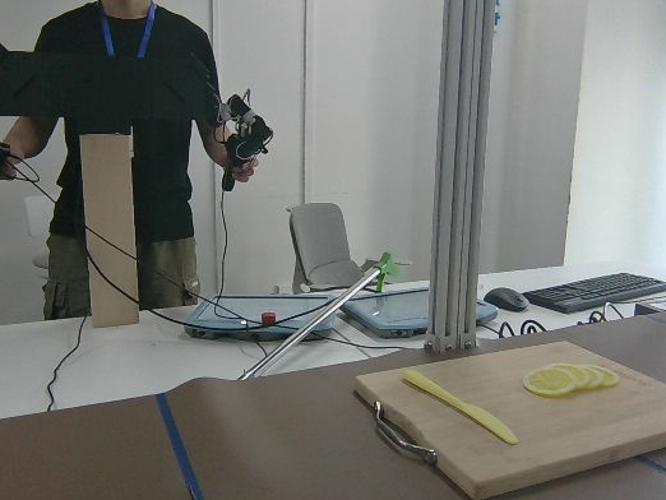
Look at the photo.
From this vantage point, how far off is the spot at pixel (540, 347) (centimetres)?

approximately 80.5 centimetres

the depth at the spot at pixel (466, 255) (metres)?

approximately 0.796 metres

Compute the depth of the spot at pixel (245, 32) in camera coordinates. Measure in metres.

approximately 2.528 metres

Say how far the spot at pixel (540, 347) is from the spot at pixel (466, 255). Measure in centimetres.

approximately 16.1 centimetres

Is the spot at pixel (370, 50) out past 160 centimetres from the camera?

yes

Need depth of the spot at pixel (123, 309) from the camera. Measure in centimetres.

approximately 123.4 centimetres

